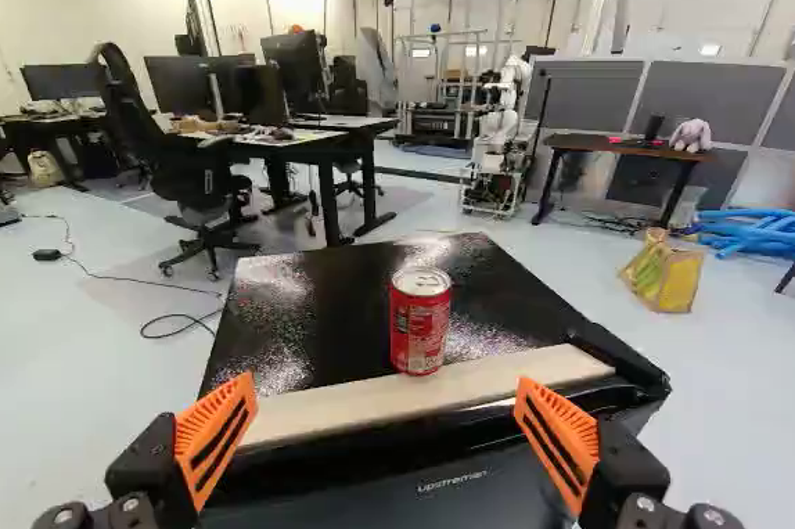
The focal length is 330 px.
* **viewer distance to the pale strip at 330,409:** 0.32 meters
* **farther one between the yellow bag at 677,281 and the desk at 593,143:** The desk
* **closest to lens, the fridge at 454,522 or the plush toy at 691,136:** The fridge
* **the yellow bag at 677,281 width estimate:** 0.39 meters
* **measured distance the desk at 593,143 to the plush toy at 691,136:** 0.60 meters
